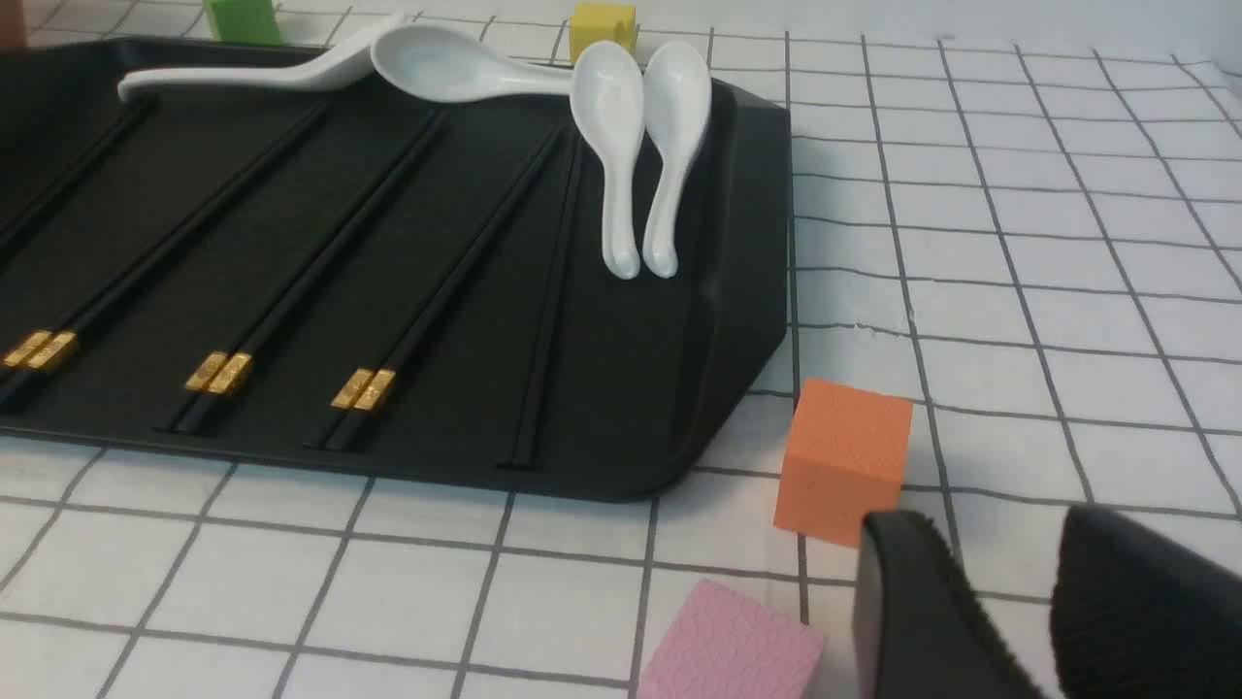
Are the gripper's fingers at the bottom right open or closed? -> Open
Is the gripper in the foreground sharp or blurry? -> The gripper in the foreground looks blurry.
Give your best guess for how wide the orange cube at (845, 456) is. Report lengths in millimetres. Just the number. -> 36
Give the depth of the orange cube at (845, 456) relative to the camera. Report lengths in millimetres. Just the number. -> 272
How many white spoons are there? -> There are four white spoons.
